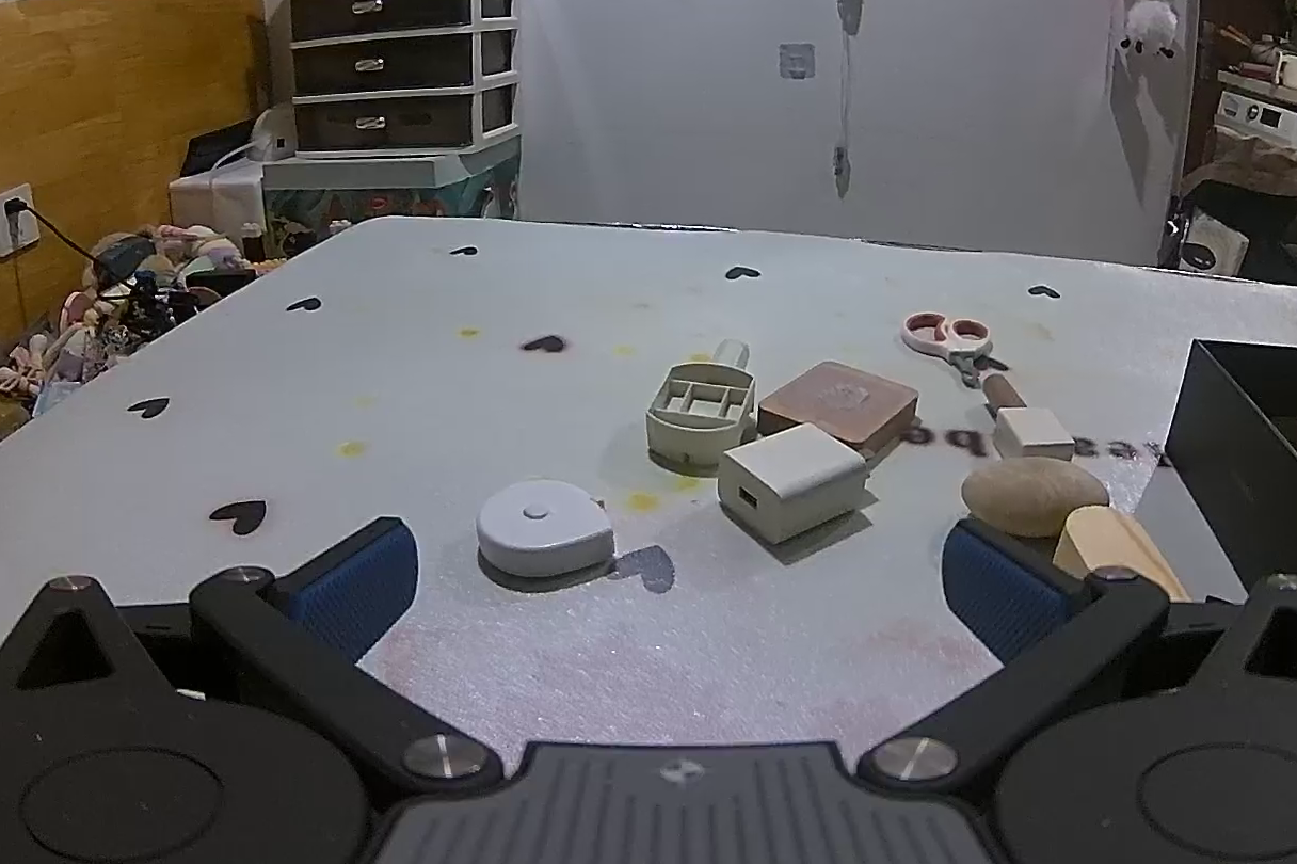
Prompt: Horizontally in the camera view, the space between the wooden oval block at pixel (1028, 497) and the white charger cube at pixel (797, 478) lies on which side of the wooden oval block at pixel (1028, 497), right or left? Return JSON.
Response: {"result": "left"}

Prompt: Should a person facing the camera turn right to look at the wooden oval block at pixel (1028, 497)? Return JSON.
Response: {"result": "no"}

